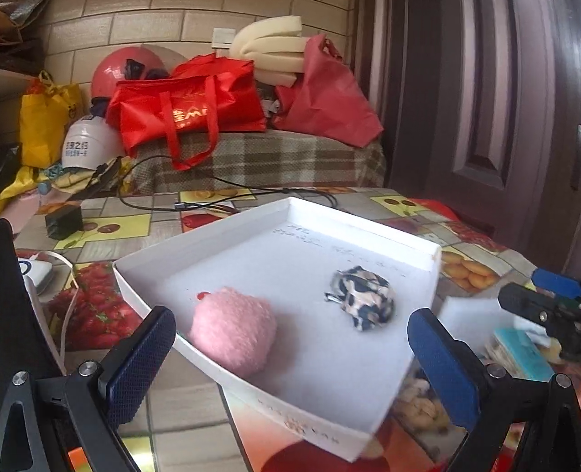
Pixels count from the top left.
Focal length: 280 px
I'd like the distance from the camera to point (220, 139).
Estimated at 66.2cm.
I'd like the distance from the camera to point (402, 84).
Estimated at 75.4cm.
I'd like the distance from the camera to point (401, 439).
Estimated at 14.0cm.
